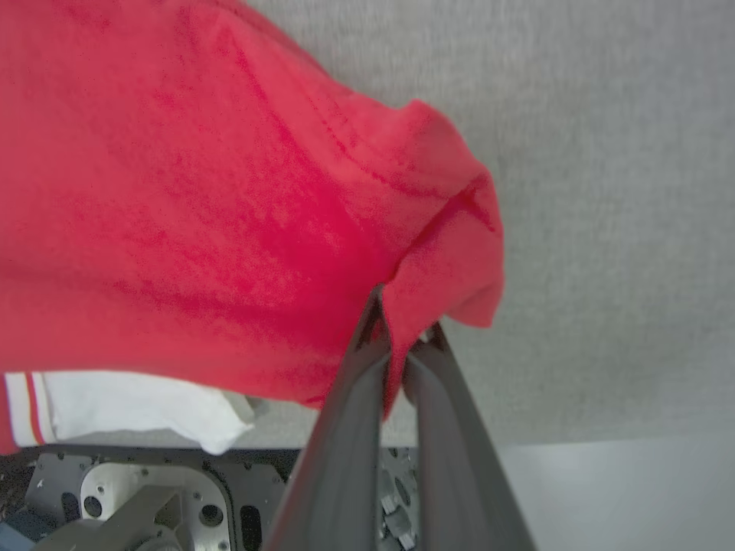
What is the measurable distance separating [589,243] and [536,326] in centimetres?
3.5

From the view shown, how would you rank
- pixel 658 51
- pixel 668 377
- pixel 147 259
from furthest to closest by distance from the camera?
pixel 147 259 > pixel 668 377 > pixel 658 51

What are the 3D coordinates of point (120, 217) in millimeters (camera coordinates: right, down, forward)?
(-103, -24, 161)

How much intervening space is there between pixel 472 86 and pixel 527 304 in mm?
78

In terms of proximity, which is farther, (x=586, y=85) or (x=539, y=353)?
(x=539, y=353)

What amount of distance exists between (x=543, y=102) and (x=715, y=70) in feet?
0.193

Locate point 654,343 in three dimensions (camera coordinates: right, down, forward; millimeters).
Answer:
(107, 26, 131)

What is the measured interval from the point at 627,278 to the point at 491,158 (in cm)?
6.7

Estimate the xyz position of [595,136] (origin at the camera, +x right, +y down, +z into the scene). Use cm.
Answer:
(7.7, -4.7, 12.0)

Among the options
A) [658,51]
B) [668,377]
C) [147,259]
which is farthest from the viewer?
[147,259]

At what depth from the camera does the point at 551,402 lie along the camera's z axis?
0.469 ft

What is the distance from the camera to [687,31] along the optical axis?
4.36 inches

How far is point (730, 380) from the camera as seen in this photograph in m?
0.132

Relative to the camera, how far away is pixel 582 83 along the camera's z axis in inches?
4.62

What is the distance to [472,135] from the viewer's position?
0.124 metres

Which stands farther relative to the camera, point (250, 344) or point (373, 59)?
point (250, 344)

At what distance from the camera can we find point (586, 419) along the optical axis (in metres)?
0.143

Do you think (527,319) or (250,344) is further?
(250,344)

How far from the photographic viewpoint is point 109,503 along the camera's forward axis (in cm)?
39.8

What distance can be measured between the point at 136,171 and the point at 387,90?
0.108m

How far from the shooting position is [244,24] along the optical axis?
12.9 cm

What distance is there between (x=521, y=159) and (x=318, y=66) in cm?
7.5

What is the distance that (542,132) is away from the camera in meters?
0.122
